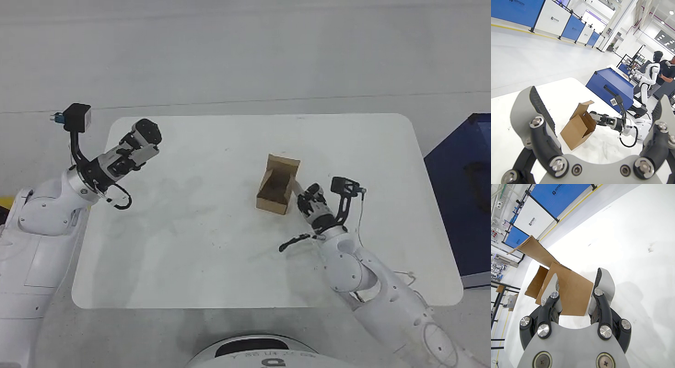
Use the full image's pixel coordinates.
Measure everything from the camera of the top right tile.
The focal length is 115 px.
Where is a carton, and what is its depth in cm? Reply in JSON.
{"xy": [575, 130], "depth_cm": 40.8}
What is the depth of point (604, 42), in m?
6.32
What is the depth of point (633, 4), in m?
4.66
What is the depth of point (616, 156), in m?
0.53
